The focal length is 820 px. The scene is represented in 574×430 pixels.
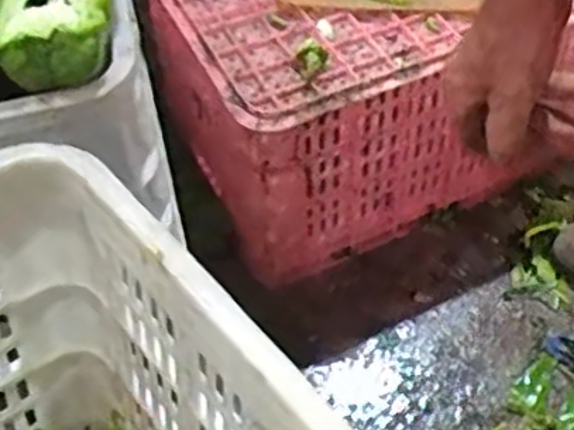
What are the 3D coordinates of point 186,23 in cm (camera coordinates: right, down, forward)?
(-10.6, -20.5, 89.5)

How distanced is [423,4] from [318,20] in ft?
0.397

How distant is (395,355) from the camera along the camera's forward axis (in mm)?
931

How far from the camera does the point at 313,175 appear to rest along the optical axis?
0.888m

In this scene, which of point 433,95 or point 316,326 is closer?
point 433,95

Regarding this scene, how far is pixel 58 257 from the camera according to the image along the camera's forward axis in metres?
0.549

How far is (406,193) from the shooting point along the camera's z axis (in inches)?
39.17

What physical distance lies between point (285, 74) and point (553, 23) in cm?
38.5

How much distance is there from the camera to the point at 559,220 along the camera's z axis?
993 millimetres

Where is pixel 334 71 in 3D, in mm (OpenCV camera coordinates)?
(49, -145, 830)

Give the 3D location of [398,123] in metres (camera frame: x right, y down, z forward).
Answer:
(0.121, -0.099, 0.886)

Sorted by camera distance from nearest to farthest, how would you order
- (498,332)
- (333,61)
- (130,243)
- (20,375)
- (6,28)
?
(130,243) → (6,28) → (20,375) → (333,61) → (498,332)

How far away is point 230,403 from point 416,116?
1.686ft

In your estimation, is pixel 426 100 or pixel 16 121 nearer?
pixel 16 121

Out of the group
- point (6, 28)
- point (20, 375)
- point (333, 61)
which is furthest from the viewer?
point (333, 61)

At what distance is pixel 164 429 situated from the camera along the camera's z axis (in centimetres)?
57.4

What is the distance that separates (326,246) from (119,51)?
0.474 meters

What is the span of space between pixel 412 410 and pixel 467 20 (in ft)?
1.404

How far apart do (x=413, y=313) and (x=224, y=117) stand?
0.329m

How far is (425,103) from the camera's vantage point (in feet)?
2.890

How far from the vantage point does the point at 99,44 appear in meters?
0.550

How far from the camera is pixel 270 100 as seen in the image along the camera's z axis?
0.805m
